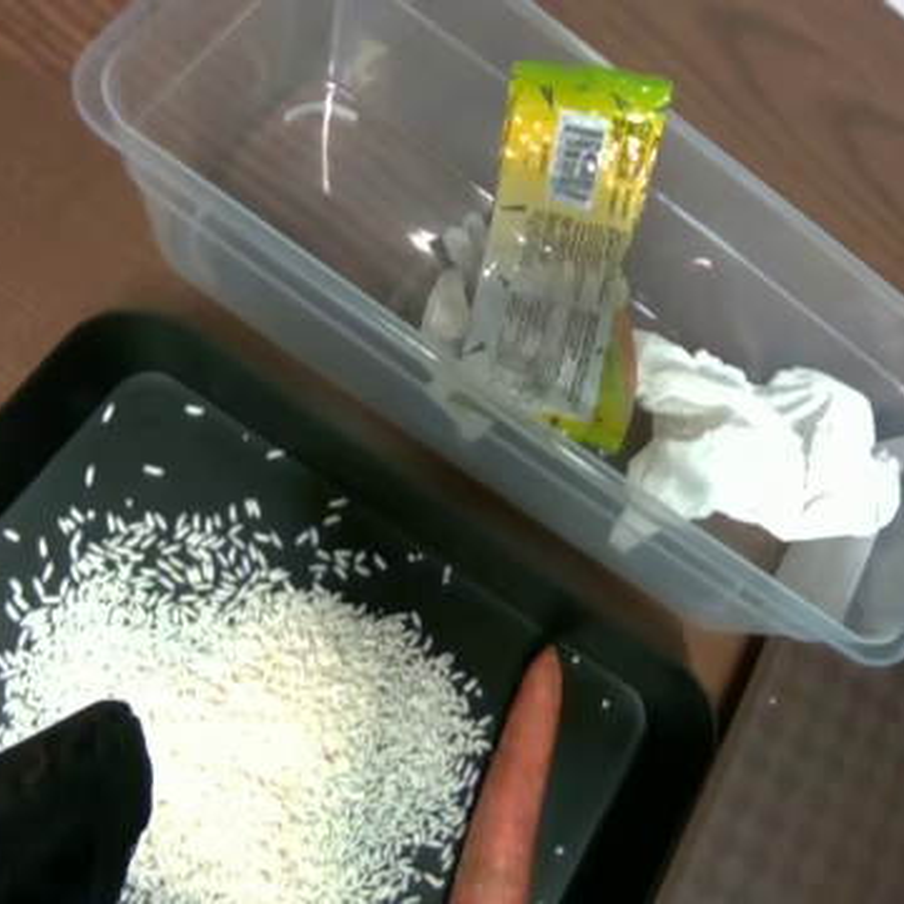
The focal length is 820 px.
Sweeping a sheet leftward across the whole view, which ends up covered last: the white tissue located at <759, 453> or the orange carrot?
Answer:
the orange carrot
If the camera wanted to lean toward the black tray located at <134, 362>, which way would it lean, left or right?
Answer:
left
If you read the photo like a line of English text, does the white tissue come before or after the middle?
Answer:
after
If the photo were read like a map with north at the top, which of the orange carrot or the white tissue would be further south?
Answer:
the orange carrot
